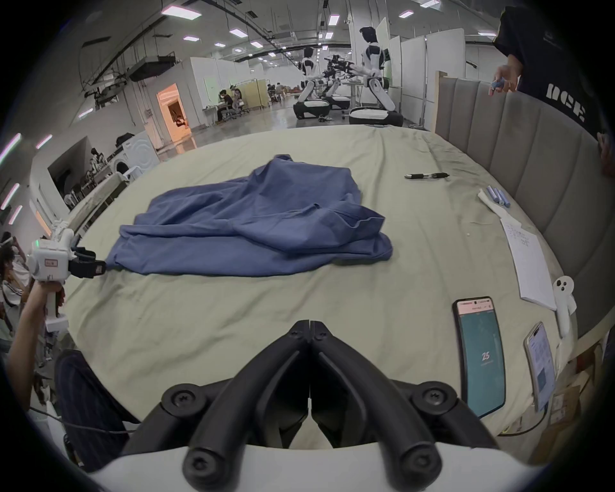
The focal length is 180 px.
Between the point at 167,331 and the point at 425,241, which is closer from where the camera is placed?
the point at 167,331

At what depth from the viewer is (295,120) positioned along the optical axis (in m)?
3.325

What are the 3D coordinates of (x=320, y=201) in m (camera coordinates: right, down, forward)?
(0.024, -0.080, 0.321)

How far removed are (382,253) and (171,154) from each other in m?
5.492

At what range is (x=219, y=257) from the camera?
0.895 ft

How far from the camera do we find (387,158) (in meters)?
0.470

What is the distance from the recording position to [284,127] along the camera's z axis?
299.5 cm

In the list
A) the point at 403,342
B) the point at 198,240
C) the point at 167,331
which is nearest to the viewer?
the point at 403,342

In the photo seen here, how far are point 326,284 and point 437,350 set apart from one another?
0.534ft

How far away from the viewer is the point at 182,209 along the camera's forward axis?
366 millimetres

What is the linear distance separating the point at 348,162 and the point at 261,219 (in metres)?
0.313

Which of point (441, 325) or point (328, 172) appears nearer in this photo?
point (441, 325)

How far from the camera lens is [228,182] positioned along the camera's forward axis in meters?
0.441

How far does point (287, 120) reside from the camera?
342.9 cm

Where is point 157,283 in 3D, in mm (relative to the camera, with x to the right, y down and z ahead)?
(-273, 68, 253)

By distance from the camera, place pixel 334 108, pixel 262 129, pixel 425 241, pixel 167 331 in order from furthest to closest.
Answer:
pixel 334 108
pixel 262 129
pixel 425 241
pixel 167 331

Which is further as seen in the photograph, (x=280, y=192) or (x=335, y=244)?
(x=280, y=192)

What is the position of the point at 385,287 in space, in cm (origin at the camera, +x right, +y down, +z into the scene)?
(9.9, 5.3, 21.5)

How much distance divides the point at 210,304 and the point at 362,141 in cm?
69.1

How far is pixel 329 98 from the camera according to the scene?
3.508 metres

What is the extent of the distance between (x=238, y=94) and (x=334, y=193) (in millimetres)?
7910

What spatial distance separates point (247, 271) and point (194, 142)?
17.862 feet

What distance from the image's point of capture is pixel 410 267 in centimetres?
22.8
